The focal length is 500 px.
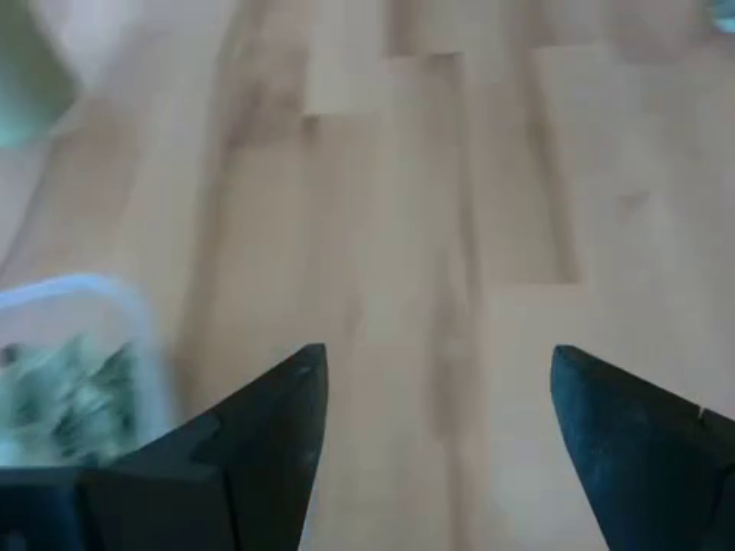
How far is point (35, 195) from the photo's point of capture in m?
0.273

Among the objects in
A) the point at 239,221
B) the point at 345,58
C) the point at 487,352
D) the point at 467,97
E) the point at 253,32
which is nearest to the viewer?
the point at 487,352

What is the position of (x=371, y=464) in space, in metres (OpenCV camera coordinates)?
(0.002, 0.071, 0.184)

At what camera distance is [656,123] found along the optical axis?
0.244 metres

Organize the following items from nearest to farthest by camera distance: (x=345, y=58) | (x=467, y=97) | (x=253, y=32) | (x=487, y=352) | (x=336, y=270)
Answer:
1. (x=487, y=352)
2. (x=336, y=270)
3. (x=467, y=97)
4. (x=345, y=58)
5. (x=253, y=32)

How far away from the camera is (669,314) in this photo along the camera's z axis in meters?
0.196

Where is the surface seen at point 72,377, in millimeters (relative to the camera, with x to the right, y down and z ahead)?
(-99, 34, 171)

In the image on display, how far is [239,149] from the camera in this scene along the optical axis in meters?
0.271

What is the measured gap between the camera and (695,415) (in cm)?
7.0

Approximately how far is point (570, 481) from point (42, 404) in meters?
0.181

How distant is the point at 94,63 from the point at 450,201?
24.9cm

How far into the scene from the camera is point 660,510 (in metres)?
0.067

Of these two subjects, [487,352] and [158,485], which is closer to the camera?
[158,485]

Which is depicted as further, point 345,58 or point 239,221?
point 345,58

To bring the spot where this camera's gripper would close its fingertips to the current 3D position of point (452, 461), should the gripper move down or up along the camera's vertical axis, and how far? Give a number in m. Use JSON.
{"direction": "down", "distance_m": 0.049}

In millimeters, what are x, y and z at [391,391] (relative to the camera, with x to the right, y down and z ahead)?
(10, 46, 197)

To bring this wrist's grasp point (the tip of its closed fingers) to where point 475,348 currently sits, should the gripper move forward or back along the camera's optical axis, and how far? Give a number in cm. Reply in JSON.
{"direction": "forward", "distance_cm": 9.2}

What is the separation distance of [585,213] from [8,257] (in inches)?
11.06

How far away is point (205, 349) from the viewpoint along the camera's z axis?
0.709 ft

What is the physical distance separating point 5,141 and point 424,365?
0.270 m

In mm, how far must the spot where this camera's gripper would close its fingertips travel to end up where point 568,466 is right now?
100

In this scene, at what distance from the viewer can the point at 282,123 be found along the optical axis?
27.7 cm

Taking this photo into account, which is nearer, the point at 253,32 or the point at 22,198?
the point at 22,198

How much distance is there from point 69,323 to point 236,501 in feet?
0.682

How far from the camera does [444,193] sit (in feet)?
0.786

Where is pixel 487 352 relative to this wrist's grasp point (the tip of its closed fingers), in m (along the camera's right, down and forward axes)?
(0.032, 0.011, 0.090)

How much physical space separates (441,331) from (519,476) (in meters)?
0.063
